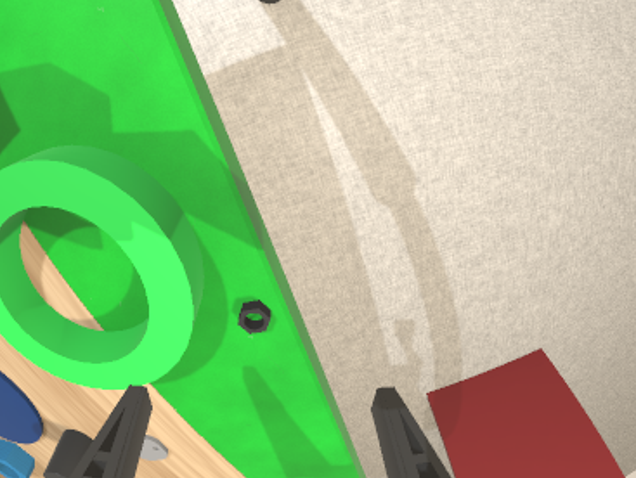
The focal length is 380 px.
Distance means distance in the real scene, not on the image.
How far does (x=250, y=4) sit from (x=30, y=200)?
963 mm

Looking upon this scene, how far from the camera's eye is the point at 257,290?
161 mm

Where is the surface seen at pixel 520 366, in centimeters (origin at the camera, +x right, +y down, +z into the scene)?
(90.6, 54.6, 145.9)

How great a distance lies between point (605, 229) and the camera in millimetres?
1270

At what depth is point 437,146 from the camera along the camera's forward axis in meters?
1.074

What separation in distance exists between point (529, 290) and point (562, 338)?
433mm

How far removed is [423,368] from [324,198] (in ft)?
2.740

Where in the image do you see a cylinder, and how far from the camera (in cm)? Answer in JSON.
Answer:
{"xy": [66, 458], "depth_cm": 17.7}

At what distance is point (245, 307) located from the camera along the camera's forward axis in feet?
0.523

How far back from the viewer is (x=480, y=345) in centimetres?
143.8

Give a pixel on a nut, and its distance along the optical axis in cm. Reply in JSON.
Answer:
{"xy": [250, 322], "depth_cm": 16.5}

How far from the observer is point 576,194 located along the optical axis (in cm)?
118.9

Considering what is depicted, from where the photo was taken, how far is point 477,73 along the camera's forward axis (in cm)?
98.9

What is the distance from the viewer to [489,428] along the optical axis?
4.134ft

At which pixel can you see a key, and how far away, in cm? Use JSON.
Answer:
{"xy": [153, 449], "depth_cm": 20.3}

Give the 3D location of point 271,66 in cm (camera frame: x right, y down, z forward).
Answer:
(-11.4, -45.8, 93.7)
